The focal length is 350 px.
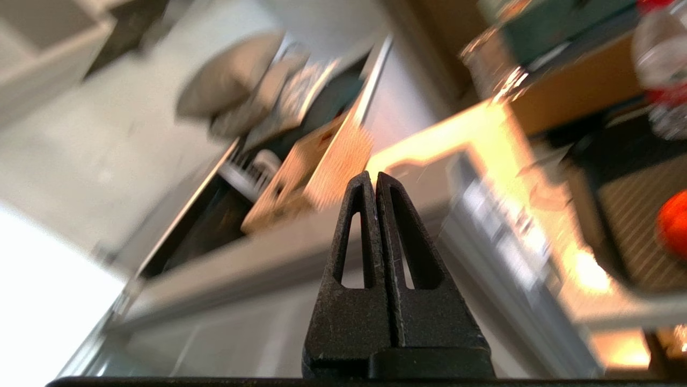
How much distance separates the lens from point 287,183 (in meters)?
1.073

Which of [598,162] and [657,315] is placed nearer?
[657,315]

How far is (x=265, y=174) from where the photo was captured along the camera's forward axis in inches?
43.19

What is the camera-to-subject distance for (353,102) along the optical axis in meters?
1.374

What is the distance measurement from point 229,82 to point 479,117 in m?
0.954

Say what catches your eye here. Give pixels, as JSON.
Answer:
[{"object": "tomato", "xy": [675, 224]}]

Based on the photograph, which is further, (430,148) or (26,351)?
(430,148)

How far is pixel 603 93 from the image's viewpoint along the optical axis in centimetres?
63.6

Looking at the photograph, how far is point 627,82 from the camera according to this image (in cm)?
60.8

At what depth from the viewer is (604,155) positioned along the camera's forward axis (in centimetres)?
59.1

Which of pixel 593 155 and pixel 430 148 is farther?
pixel 430 148

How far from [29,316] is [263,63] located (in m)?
1.165

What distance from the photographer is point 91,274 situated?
0.513 m

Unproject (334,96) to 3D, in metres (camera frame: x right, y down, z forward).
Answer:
(-0.045, -0.388, 1.413)

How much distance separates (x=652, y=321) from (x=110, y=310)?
2.364ft

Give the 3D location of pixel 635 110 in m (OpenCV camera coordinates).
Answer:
(0.525, -0.147, 0.624)

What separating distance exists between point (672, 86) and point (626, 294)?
29.8 centimetres

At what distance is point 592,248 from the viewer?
0.486 metres
